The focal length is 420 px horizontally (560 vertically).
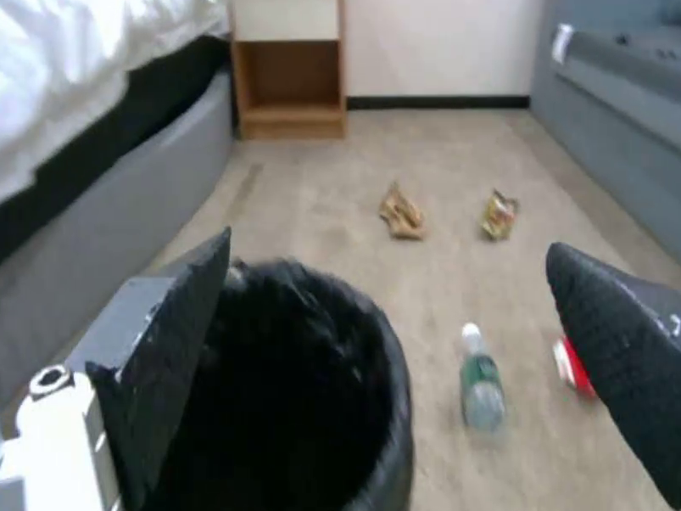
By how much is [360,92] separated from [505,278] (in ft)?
3.701

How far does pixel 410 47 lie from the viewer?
5.785 ft

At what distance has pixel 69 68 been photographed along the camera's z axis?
25.64 inches

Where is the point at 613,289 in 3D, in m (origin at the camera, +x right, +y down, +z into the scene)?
(0.072, 0.007, 0.106)

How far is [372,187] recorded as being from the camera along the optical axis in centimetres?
126.5

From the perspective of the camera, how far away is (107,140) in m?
0.822

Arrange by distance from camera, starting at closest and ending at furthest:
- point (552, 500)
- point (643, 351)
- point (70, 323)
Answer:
point (643, 351)
point (552, 500)
point (70, 323)

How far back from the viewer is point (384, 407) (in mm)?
327

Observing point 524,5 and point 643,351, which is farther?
point 524,5

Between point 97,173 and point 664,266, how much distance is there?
4.047 ft

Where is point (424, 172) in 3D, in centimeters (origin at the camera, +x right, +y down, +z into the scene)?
(27.5, -20.3, 134.2)

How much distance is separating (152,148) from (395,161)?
763mm

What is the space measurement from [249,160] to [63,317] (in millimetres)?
780

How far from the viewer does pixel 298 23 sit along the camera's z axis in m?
1.438

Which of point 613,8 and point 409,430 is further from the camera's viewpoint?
point 613,8

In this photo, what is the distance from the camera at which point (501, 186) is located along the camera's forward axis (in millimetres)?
1254

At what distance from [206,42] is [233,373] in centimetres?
118.4

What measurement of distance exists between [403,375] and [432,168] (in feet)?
3.690

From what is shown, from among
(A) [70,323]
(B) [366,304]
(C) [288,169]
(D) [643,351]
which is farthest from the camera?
(C) [288,169]

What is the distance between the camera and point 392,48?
1.769 m

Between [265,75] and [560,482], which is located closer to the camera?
[560,482]

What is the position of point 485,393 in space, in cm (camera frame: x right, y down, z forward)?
(21.2, 15.1, 59.7)

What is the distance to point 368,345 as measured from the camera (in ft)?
1.203
